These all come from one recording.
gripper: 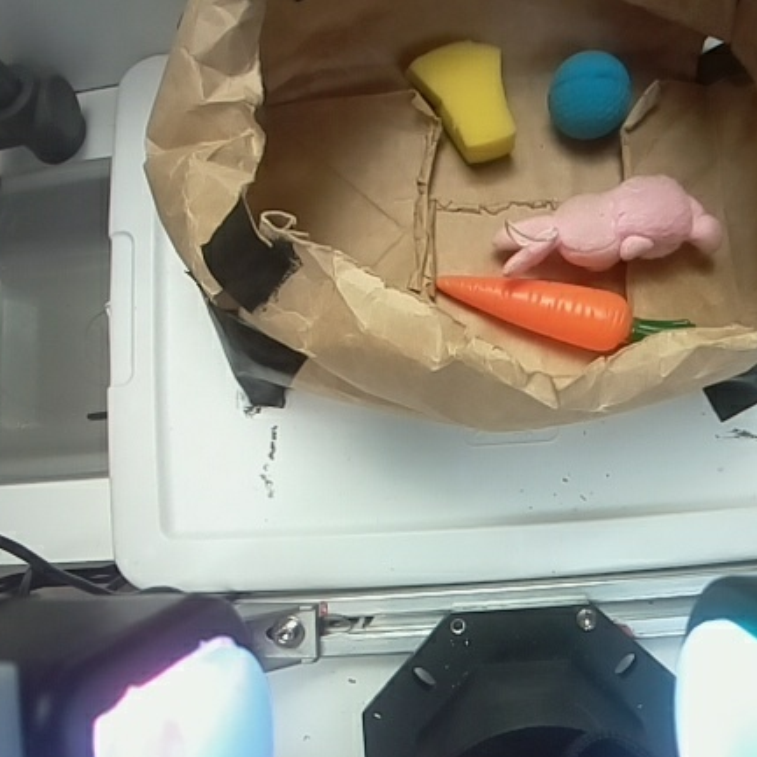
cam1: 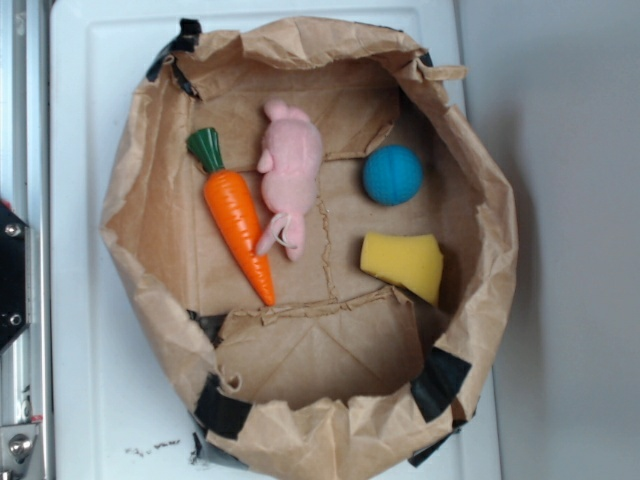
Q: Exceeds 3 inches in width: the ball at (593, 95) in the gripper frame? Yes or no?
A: no
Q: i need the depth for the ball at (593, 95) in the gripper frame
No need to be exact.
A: 11 inches
